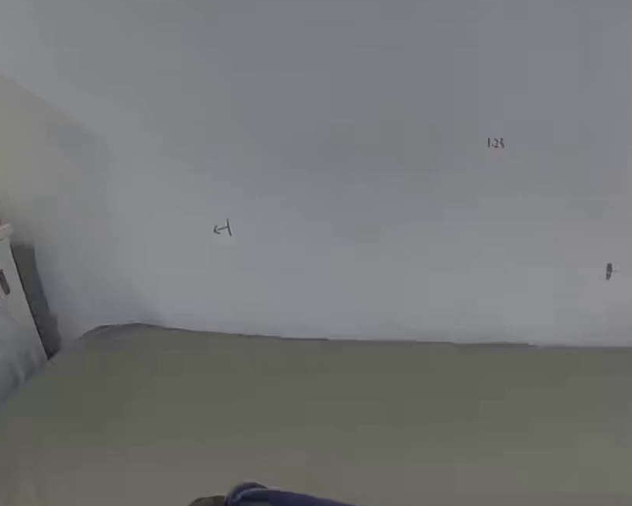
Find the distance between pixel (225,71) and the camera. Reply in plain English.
93.3cm from the camera.
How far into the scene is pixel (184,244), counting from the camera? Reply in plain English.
108.7cm, roughly.
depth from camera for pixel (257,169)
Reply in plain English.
The camera is 100.3cm from pixel (257,169).
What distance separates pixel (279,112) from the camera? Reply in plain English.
Somewhere near 95.4cm.
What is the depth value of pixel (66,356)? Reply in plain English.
Roughly 96.5cm.
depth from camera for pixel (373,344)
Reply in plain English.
I'd say 102.5cm.
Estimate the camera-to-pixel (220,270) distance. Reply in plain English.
It's 109.8cm away.
